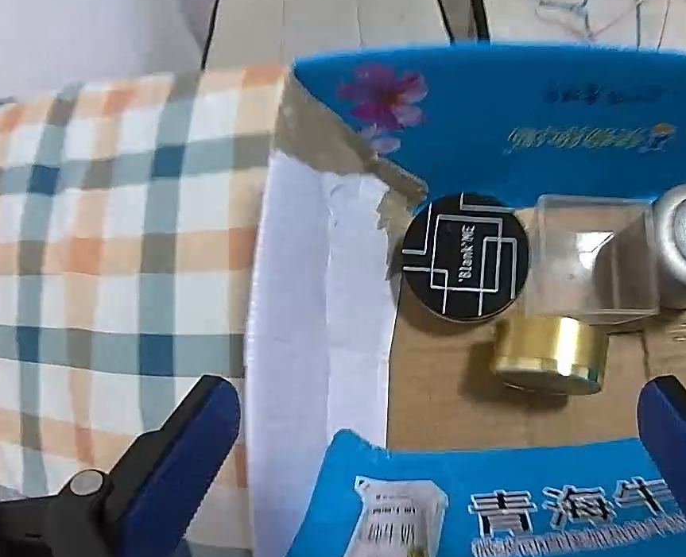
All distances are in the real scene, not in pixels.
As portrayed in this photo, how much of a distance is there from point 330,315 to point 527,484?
142mm

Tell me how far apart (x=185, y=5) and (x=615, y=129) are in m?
1.047

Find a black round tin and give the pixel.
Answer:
(463,255)

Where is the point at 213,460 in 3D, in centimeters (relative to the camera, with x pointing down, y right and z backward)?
(4.3, -3.2, -10.7)

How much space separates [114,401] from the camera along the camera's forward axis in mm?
331

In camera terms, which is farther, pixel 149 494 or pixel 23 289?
pixel 23 289

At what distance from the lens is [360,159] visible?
287 mm

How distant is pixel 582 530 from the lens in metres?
0.176

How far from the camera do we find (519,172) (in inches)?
11.49

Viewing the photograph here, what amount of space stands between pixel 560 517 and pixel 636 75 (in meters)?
0.235

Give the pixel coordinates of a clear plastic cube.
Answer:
(592,253)

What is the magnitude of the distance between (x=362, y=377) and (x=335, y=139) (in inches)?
5.48

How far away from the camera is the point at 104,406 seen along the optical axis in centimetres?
33.2

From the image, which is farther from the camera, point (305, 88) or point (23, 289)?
point (23, 289)

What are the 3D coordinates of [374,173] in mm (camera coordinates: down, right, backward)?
(-65, 18, -296)

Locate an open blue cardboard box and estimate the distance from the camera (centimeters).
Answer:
(592,117), 24.5 centimeters

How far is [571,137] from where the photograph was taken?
26.1 centimetres

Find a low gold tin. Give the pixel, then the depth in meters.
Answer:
(547, 352), 0.234 meters

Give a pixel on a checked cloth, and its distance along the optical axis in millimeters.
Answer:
[60,253], 369 millimeters

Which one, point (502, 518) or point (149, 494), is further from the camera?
point (502, 518)

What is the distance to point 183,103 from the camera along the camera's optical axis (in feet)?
1.243

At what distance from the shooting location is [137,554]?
0.238 ft
